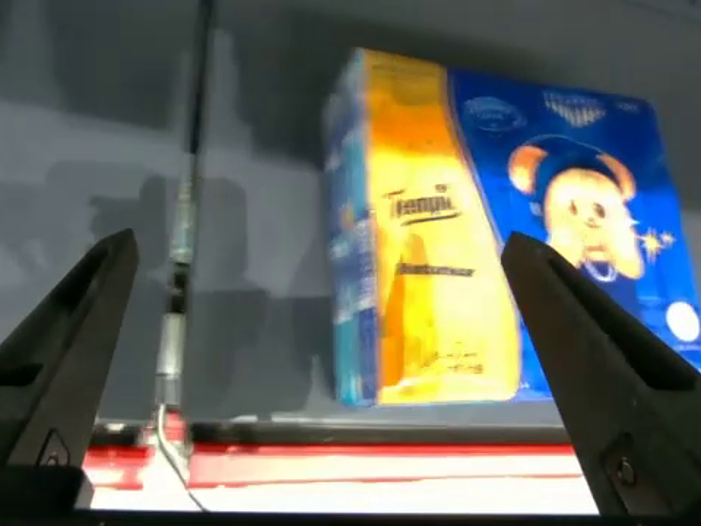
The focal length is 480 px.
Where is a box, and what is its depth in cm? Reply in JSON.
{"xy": [503, 219], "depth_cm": 19.4}
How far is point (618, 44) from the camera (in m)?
0.32
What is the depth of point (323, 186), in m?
0.24
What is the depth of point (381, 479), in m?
0.21
